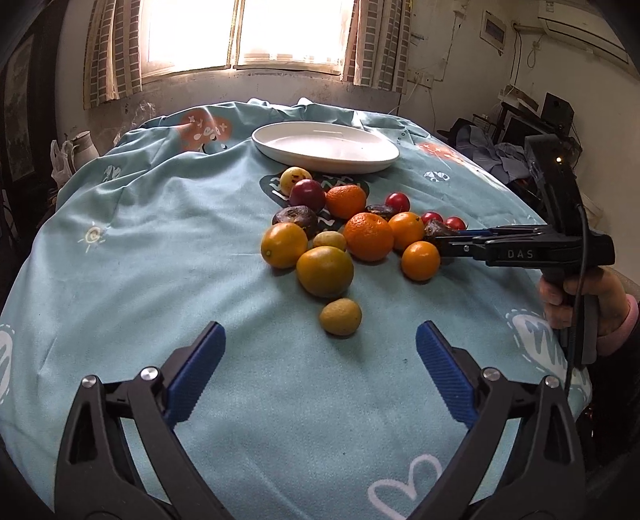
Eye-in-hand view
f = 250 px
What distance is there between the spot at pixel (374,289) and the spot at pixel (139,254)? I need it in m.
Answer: Just about 0.219 m.
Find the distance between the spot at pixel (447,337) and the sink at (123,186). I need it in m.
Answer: The camera can't see the sink from here.
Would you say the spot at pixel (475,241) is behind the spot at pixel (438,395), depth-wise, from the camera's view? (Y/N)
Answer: Y
